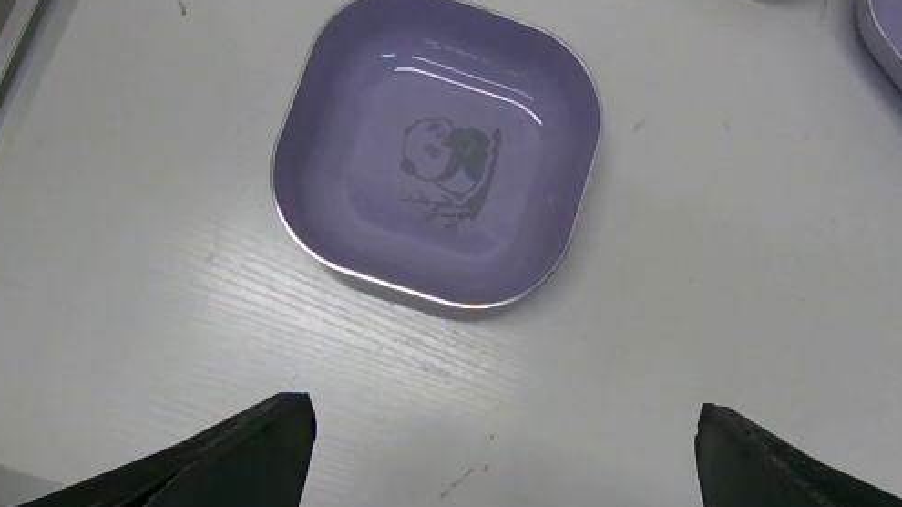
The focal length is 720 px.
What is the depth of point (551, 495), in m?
0.358
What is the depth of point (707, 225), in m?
0.381
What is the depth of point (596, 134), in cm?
34.7
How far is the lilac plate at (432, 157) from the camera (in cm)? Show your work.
Real size: about 14.3 cm
Opposite edges: (293, 101), (580, 197)
Size in the image = sqrt((580 - 293)^2 + (197 - 101)^2) = 303 px
Distance = focal length * real size / size in the image = 720 * 14.3 / 303 = 34.0 cm
